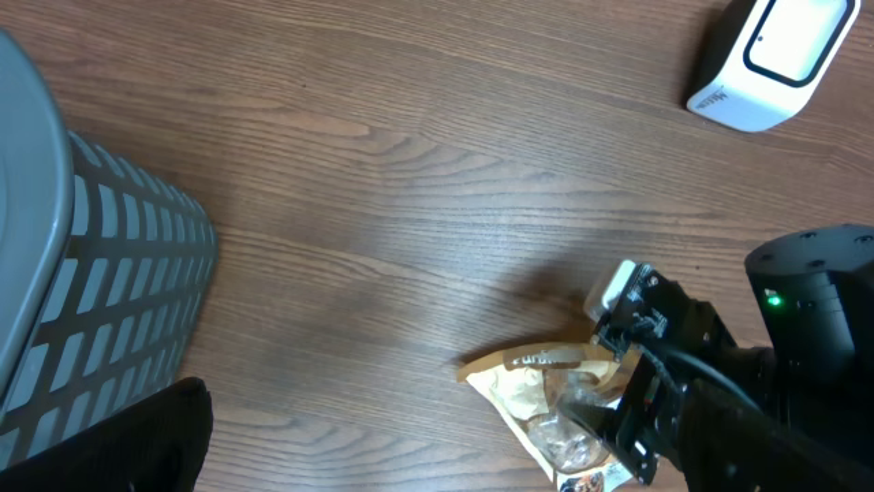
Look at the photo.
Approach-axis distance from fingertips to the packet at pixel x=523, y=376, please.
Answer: 24.4 cm
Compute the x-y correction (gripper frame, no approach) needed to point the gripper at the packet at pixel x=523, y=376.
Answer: 7.8 cm right, then 21.5 cm down
